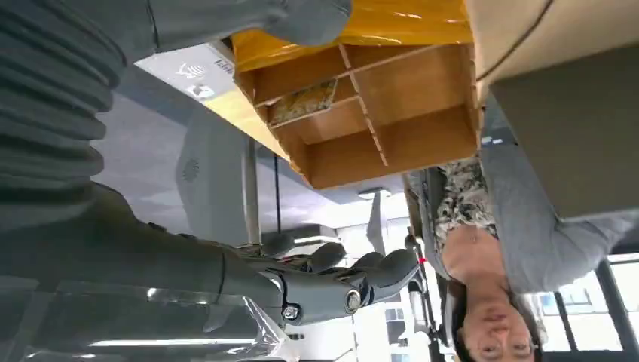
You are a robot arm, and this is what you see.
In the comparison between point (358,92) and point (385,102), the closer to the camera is point (358,92).
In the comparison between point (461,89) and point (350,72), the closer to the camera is point (350,72).
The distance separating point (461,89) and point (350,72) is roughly 14.0cm.
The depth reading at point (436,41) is 25.1cm.
